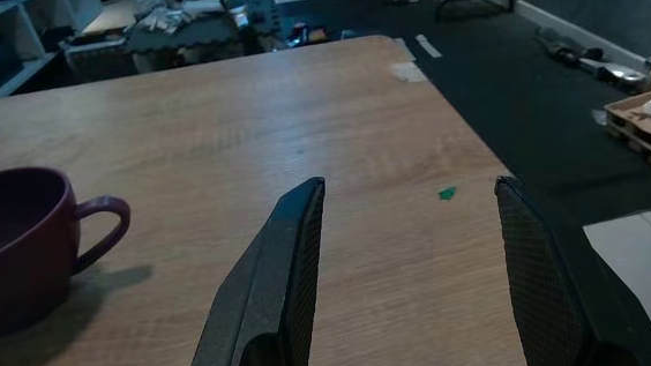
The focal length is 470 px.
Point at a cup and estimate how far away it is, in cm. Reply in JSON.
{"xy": [30, 241], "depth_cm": 23.2}
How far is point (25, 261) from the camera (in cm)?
23.3
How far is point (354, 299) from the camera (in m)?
0.251
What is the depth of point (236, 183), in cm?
36.0
